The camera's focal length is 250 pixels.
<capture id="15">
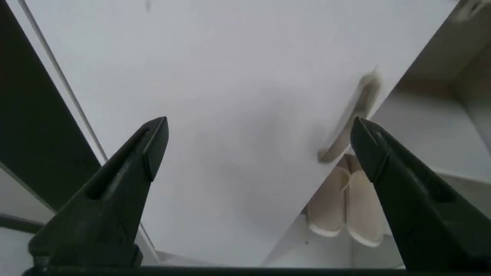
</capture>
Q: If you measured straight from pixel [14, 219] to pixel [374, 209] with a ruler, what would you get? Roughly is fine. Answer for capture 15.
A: 714 millimeters
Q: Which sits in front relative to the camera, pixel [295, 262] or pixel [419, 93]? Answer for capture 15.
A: pixel [419, 93]
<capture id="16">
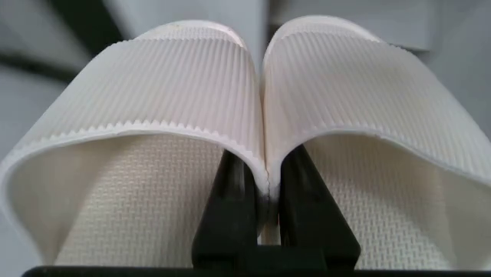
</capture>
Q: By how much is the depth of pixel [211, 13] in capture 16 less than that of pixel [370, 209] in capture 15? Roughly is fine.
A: 167 millimeters
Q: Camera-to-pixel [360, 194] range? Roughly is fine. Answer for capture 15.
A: 552 millimeters
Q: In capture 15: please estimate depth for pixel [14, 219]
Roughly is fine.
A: 474 millimeters
